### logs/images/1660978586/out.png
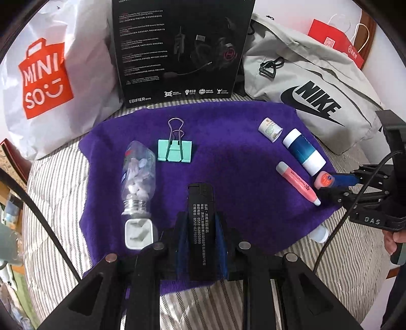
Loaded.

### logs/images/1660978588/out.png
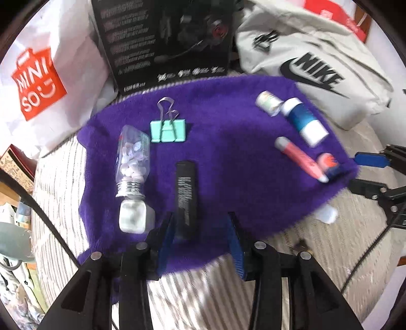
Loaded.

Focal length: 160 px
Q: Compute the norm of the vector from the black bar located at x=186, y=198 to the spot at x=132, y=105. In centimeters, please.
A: roughly 14.6 cm
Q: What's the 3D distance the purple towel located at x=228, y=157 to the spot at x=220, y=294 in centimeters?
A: roughly 15.1 cm
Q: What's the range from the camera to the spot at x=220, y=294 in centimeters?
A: roughly 12.3 cm
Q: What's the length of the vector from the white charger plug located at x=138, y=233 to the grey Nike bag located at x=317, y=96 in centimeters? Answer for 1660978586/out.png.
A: roughly 34.1 cm
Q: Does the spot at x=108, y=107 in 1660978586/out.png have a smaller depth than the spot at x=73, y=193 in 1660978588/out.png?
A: no
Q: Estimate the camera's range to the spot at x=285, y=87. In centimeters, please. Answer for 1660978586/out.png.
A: roughly 22.5 cm
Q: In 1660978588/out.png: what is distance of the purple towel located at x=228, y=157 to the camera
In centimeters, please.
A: roughly 17.8 cm
